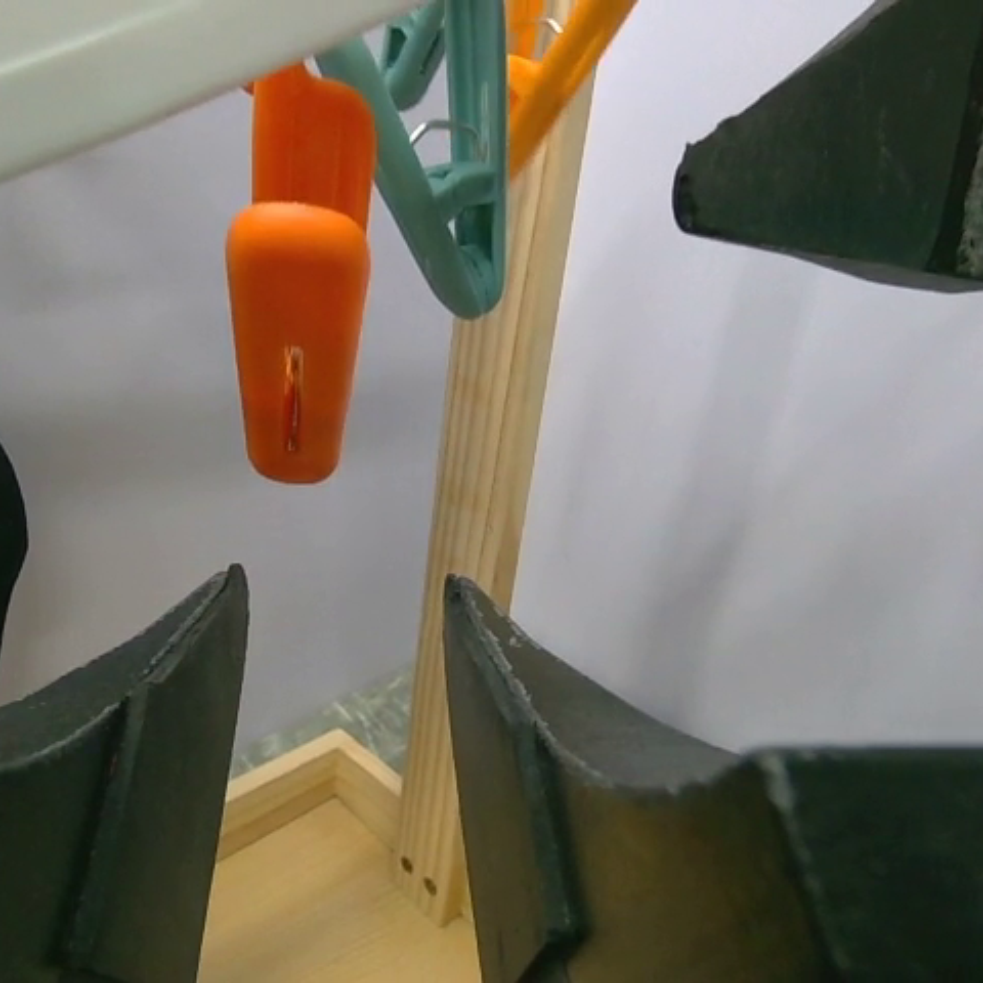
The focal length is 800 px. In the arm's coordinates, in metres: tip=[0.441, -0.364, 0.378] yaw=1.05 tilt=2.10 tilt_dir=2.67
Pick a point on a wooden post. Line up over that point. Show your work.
Wooden post: at (492, 515)
Where the gripper would land: (344, 591)
Offset right in the picture ≈ 0.064 m
Offset up in the picture ≈ 0.224 m
Picture right, in the arm's axes = (cos(yaw), sin(yaw)) = (cos(1.05), sin(1.05)) = (0.498, 0.867)
Picture up, in the arm's axes = (-sin(yaw), cos(yaw)) = (-0.867, 0.498)
Move = offset right × picture right + offset up × picture up = 0.064 × (0.498, 0.867) + 0.224 × (-0.867, 0.498) = (-0.162, 0.167) m
Target = tip + move = (0.441, -0.364) + (-0.162, 0.167) = (0.279, -0.197) m
Distance to move = √((-0.162)² + 0.167²) = 0.233 m
Lined up before the move (within 0.02 m)? 0.233 ≥ 0.02, so no
